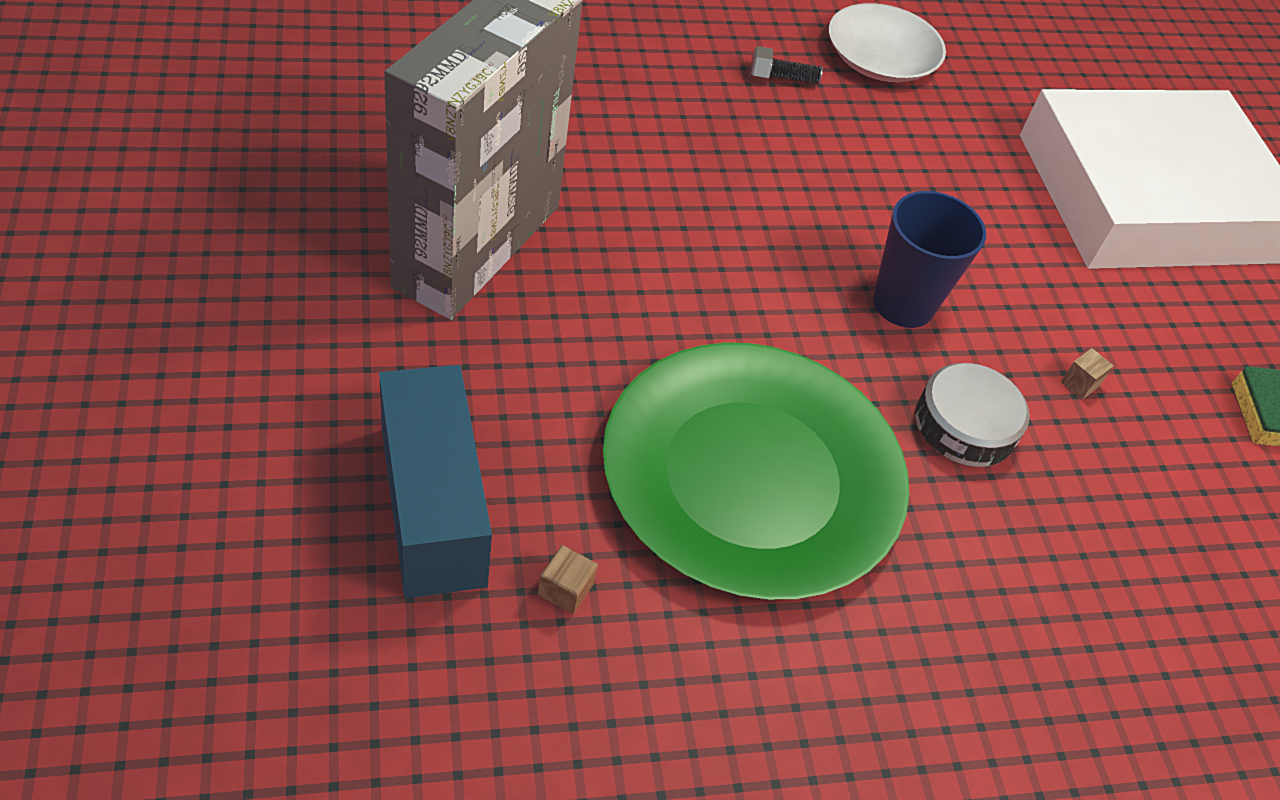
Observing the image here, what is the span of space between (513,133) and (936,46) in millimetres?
567

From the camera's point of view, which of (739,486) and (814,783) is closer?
(814,783)

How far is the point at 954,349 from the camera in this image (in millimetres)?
1071

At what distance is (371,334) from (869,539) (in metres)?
0.420

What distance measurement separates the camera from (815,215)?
3.778 feet

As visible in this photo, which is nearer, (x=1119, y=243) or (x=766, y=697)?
(x=766, y=697)

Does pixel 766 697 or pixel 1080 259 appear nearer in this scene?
pixel 766 697

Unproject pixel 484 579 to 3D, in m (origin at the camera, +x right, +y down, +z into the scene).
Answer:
(-0.107, 0.124, 0.860)

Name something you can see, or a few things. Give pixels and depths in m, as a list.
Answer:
- cube (567, 579): 0.849 m
- plate (756, 470): 0.959 m

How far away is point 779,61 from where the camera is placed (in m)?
1.252

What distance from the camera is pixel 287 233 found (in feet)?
3.440

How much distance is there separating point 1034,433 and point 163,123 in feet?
2.627

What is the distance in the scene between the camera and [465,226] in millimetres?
950

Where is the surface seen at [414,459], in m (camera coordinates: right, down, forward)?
(-0.153, 0.040, 0.843)

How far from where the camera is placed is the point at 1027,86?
1.320 m

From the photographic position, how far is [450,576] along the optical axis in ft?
2.777

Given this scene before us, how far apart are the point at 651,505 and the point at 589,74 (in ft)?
1.682

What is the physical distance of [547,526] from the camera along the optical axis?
907 mm
